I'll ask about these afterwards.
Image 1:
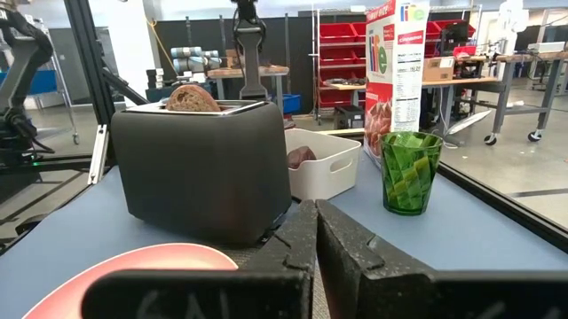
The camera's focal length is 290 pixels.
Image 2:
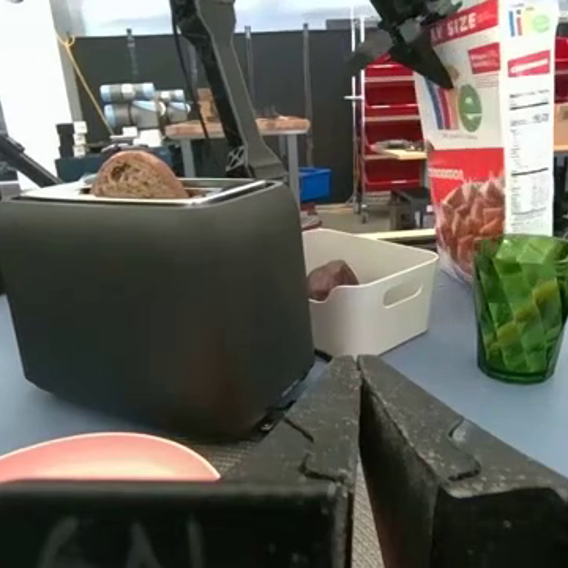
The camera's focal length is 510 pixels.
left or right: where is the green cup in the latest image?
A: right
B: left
A: right

